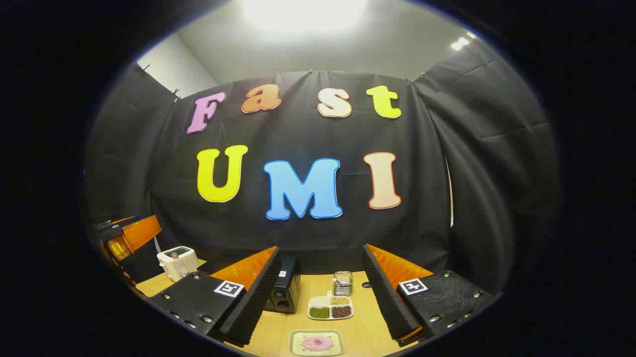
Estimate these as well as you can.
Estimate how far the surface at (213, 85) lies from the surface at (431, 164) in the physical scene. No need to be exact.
285 cm
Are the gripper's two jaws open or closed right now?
Open
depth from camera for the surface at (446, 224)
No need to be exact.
55 cm
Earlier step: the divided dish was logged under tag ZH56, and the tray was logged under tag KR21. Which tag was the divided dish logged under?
The divided dish was logged under tag ZH56.
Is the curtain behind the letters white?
No, the curtain behind the letters is black.
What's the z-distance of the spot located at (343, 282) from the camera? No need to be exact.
48 cm
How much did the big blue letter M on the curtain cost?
The photo can't tell me what the blue letter M cost.
